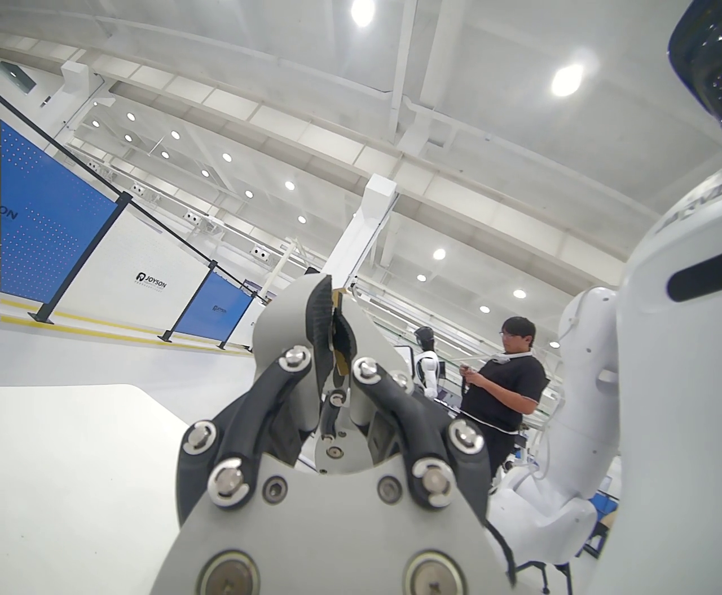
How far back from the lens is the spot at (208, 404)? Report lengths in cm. The spot at (208, 404) sits about 229.9cm away.
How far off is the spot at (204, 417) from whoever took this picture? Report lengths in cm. It's roughly 206.7cm from the lens.
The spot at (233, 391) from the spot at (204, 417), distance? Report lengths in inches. Close to 35.8in.
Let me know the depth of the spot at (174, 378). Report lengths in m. Roughly 2.360m from the viewpoint.
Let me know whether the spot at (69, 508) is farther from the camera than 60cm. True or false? false
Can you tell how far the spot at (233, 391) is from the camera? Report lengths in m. 2.962m or so.
